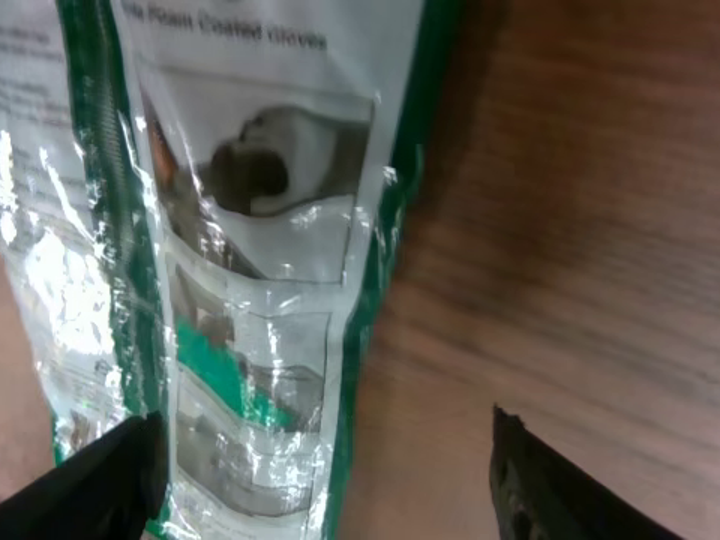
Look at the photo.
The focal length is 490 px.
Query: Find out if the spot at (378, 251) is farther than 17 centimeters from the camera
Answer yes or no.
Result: no
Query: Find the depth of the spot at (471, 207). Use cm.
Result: 9.8
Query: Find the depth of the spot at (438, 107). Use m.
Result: 0.092
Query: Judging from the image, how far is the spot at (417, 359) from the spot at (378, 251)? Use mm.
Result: 34
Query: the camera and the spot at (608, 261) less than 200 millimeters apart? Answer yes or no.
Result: yes
